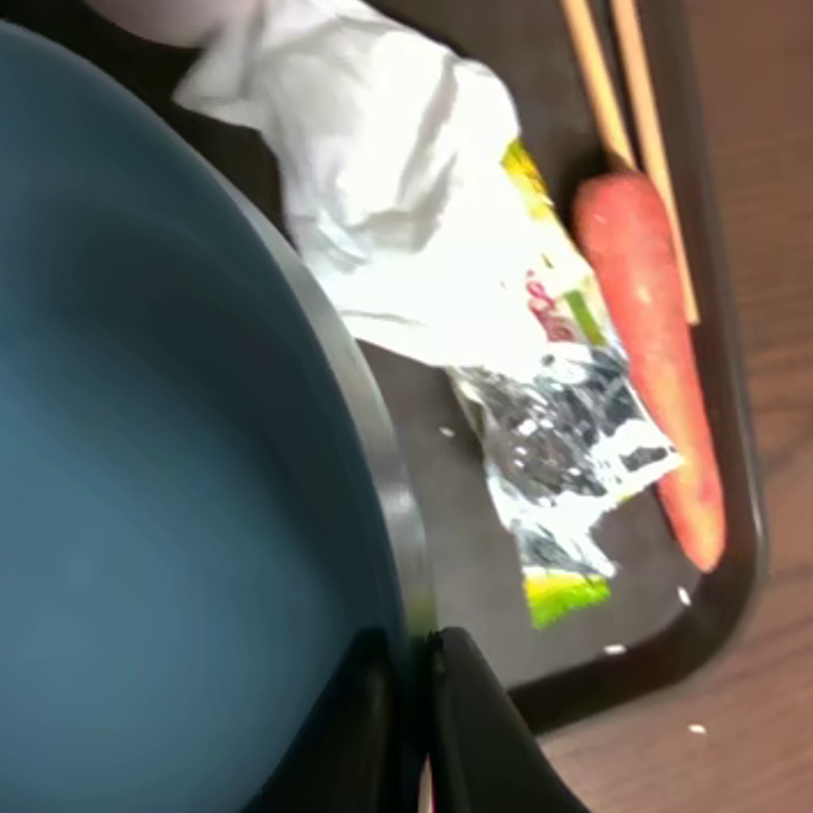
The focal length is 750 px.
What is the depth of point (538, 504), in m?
0.19
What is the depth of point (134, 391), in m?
0.13
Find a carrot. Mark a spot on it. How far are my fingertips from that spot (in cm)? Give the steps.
Where the fingertips would meet: at (406, 664), depth ≈ 9.5 cm
Carrot: at (625, 237), depth ≈ 22.0 cm
Forward = object depth - fingertip depth = 22.0 - 9.5 = 12.5 cm
Right of the fingertips ≈ 6.3 cm
Down from the fingertips ≈ -8.2 cm
Distance = √(forward² + right² + down²) = √(12.5² + 6.3² + (-8.2)²) = 16.2 cm
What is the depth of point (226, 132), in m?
0.21
